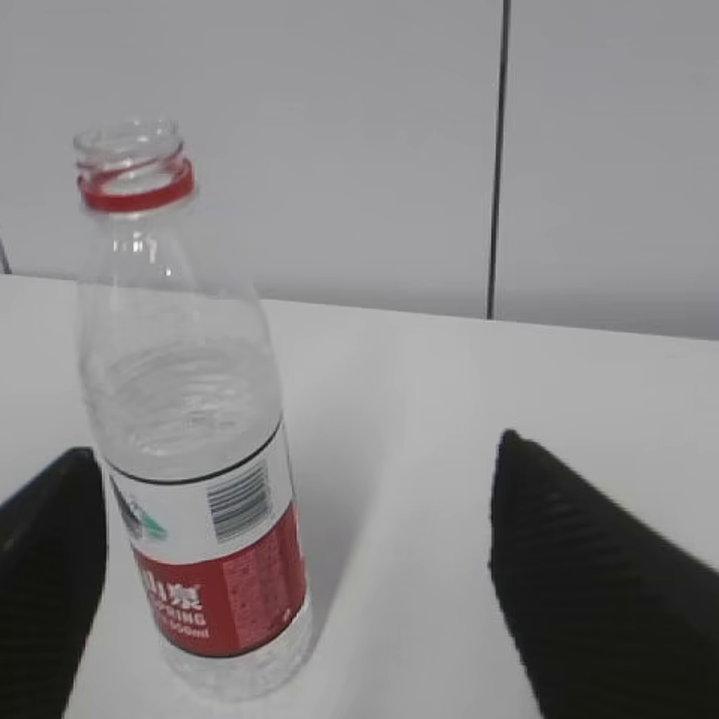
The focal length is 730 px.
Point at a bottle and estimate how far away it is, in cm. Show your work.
Location: (176, 360)
Edge pixels: (93, 430), (279, 388)
Span in pixels = √((279 - 93)² + (430 - 388)²) = 191 px
Actual span ≈ 5.9 cm
Distance = focal length · actual span / span in pixels = 730 · 5.9 / 191 = 22.5 cm
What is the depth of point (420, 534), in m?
0.359
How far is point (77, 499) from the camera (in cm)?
10.6
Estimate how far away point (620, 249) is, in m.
0.483
